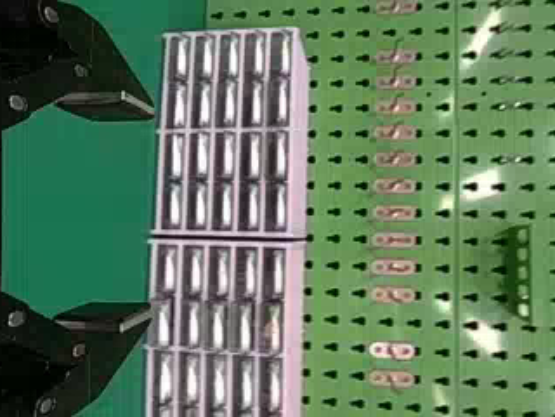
> Camera distance of the spot at x=269, y=254?
a: 154 millimeters
b: 553 millimeters
c: 292 millimeters
b: 553 millimeters
> depth of the spot at x=540, y=211
a: 878 millimeters
b: 606 millimeters
b: 606 millimeters
> Of the spot at x=160, y=381 and the spot at x=44, y=181, which sits deeper in the scene?
a: the spot at x=44, y=181
b: the spot at x=160, y=381
b: the spot at x=160, y=381
